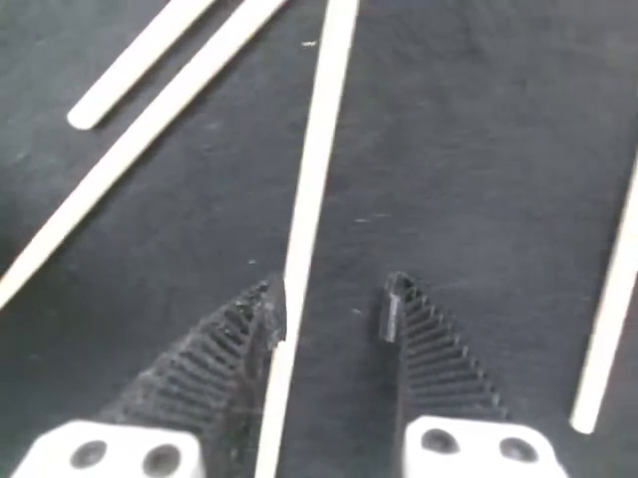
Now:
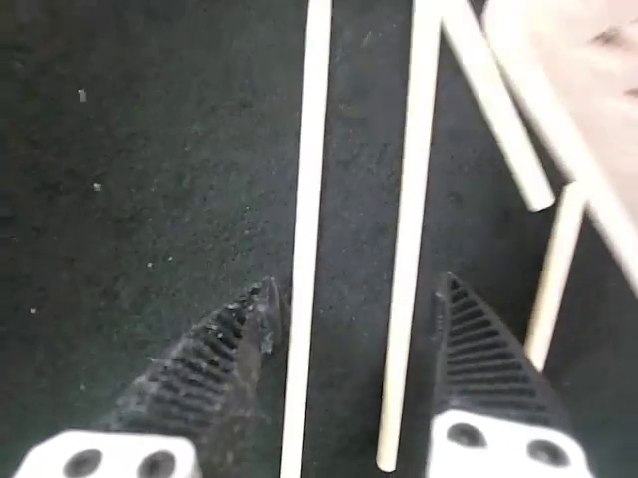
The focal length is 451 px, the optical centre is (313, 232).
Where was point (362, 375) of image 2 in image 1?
[570, 332]
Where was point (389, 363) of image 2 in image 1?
[601, 321]
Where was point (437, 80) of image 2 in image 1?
out of view
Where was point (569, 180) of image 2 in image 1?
out of view
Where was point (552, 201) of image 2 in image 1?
out of view
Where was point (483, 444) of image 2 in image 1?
on the gripper
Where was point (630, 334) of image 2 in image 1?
out of view
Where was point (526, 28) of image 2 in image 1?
out of view
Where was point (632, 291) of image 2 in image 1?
out of view
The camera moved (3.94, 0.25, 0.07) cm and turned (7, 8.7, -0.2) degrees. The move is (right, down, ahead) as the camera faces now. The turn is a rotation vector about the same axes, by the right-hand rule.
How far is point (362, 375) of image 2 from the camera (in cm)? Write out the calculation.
Same point in image 1: (570, 332)
Lens distortion: small
Corrected for the turn = (570, 332) rotated by (-7, -8.7, 0.2) degrees = (492, 383)
Disparity in x = 492 - 362 = 130 px
Pixels from centre = 492 - 313 = 179 px
Depth = (focal length · move right - pixels from centre · move ahead) / disparity = (451 · 3.94 - 179 · 0.07) / 130 = (1776.94 - 12.53) / 130 = 1764.41 / 130 = 13.6 cm
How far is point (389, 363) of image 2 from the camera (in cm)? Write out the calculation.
Same point in image 1: (601, 321)
Lens distortion: small
Corrected for the turn = (601, 321) rotated by (-7, -8.7, 0.2) degrees = (519, 371)
Disparity in x = 519 - 389 = 130 px
Pixels from centre = 519 - 313 = 206 px
Depth = (focal length · move right - pixels from centre · move ahead) / disparity = (451 · 3.94 - 206 · 0.07) / 130 = (1776.94 - 14.42) / 130 = 1762.52 / 130 = 13.6 cm
